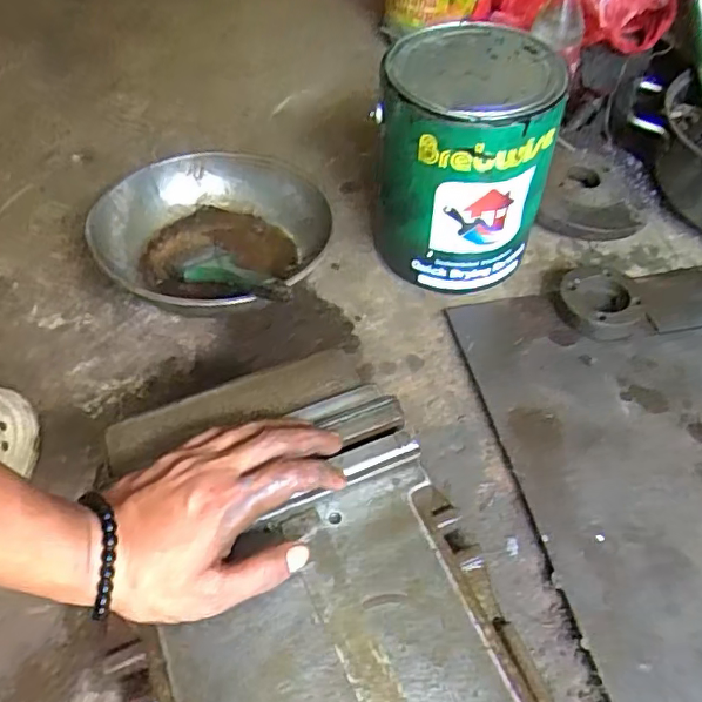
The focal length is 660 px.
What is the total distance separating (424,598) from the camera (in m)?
0.367

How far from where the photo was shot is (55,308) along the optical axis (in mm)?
713

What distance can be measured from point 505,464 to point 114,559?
336mm

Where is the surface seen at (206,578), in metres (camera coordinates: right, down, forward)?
(-0.074, 0.116, 0.341)

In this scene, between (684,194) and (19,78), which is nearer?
(684,194)

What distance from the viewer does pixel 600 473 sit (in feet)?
1.811

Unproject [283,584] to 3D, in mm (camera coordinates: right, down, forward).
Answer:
(-38, 130, 372)

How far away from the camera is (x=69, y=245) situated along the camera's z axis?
771 millimetres

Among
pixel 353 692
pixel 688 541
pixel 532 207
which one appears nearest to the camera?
pixel 353 692

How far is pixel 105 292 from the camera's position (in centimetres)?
71.6

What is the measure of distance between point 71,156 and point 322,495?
0.700 meters

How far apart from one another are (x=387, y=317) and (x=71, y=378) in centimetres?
31.6

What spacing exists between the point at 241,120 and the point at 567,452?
66.7 cm

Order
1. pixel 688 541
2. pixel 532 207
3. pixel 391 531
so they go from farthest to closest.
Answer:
1. pixel 532 207
2. pixel 688 541
3. pixel 391 531

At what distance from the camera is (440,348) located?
649mm

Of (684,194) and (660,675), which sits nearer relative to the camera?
(660,675)

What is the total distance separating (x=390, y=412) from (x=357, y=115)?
57.4 centimetres

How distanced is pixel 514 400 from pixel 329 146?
45.9 centimetres

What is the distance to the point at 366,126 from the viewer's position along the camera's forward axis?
0.869 m

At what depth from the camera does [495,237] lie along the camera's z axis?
24.78 inches

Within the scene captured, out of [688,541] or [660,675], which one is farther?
[688,541]

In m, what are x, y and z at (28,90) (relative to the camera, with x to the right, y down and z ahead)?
(-0.522, -0.421, 1.076)

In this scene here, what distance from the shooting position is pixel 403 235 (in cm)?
66.4
